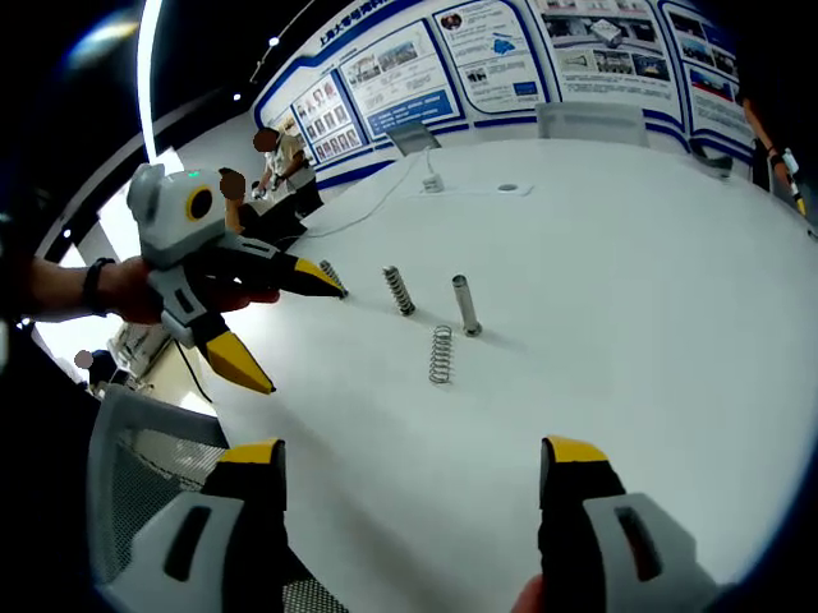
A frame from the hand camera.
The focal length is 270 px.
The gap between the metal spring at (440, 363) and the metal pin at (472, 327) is 0.5 inches.
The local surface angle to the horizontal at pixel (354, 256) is 0°.
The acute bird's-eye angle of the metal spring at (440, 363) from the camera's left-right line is 82°.
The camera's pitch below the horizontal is 37°.
